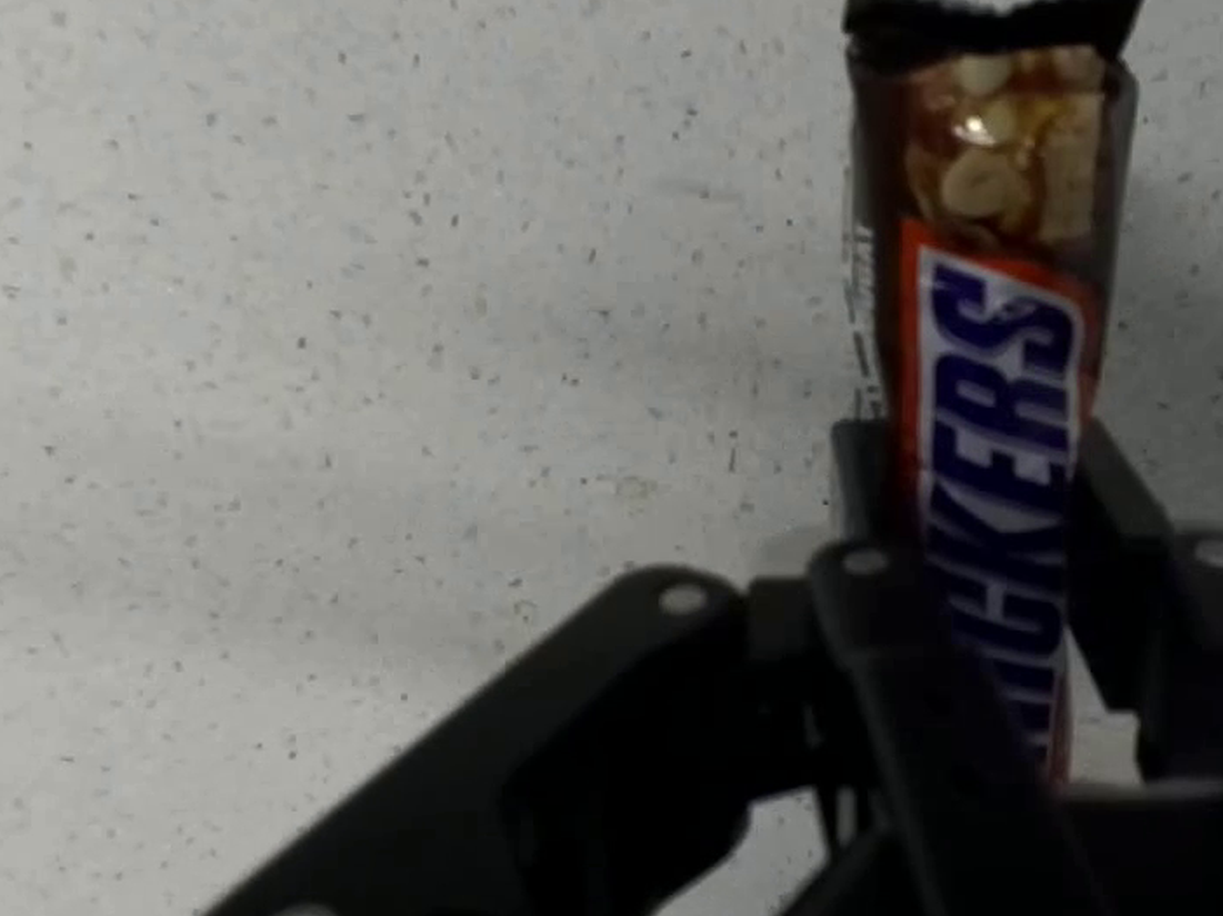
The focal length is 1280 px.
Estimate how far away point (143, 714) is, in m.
0.33
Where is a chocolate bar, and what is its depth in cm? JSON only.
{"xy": [995, 89], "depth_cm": 14.0}
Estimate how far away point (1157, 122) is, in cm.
26.4
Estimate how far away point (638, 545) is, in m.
0.30
